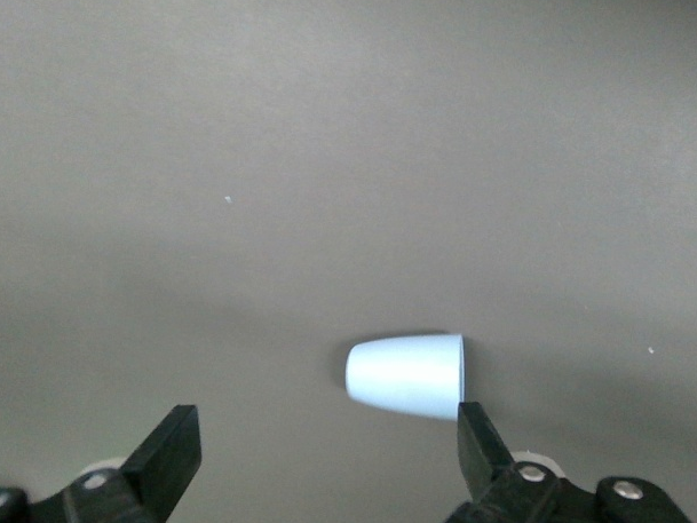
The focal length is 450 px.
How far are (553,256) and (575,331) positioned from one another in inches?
3.02

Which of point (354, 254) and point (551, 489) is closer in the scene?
point (551, 489)

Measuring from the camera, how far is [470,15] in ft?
1.33

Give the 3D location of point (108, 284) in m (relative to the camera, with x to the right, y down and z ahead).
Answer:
(-0.281, 0.027, 0.523)

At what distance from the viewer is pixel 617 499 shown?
0.305 feet

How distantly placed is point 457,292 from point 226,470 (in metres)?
0.35

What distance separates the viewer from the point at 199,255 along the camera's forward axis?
0.49m

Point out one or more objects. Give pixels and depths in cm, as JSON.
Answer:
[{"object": "pale-blue cup", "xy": [408, 373], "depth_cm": 40.0}]

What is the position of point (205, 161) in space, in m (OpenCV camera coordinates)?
(-0.153, -0.106, 0.477)

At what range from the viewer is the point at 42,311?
54.7 centimetres

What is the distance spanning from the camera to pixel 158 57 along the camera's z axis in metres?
0.47

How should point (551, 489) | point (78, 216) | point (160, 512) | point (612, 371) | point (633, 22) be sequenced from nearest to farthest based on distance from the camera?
point (551, 489) < point (160, 512) < point (633, 22) < point (612, 371) < point (78, 216)

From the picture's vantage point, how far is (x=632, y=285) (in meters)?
0.41

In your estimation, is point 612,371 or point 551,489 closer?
point 551,489

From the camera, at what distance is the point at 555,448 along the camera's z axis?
17.46 inches

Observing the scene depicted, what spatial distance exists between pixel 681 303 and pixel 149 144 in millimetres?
560

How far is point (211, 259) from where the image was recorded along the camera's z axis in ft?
1.61

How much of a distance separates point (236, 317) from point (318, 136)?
216 mm
